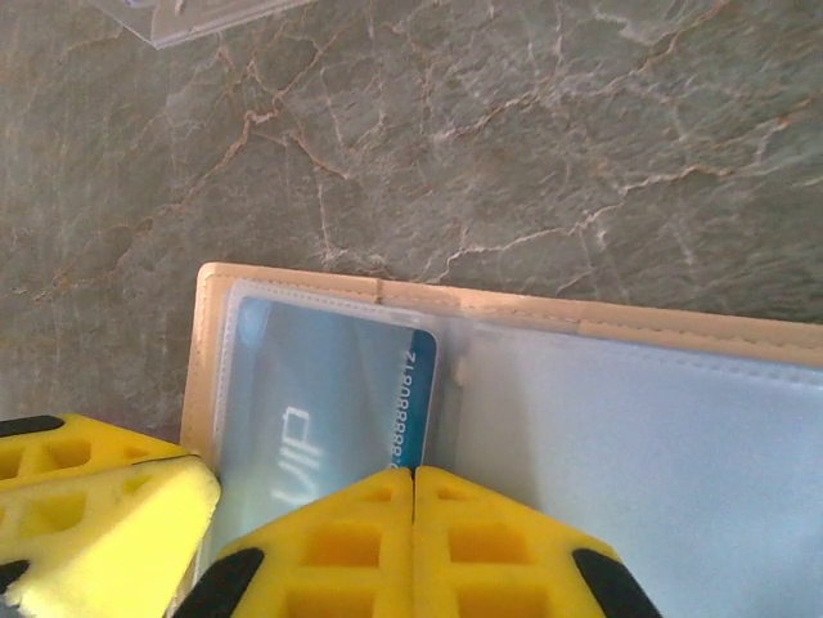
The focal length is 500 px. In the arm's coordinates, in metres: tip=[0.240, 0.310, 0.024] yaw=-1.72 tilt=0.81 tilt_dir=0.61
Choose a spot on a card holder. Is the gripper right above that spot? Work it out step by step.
Card holder: pixel (579, 322)
Where the gripper would land: (442, 485)
Offset right in the image ≈ 0.028 m
Offset up in the image ≈ 0.031 m
Image right, in the arm's axes = (cos(yaw), sin(yaw)) = (cos(-1.72), sin(-1.72)) = (-0.149, -0.989)
Image up, in the arm's axes = (-sin(yaw), cos(yaw)) = (0.989, -0.149)
Move = offset right × image right + offset up × image up = 0.028 × (-0.149, -0.989) + 0.031 × (0.989, -0.149) = (0.026, -0.032) m
Goal = tip + move = (0.240, 0.310) + (0.026, -0.032) = (0.266, 0.278) m
Length of the move = √(0.026² + (-0.032)²) = 0.041 m
Lined up (within 0.02 m)? 0.041 ≥ 0.02, so no
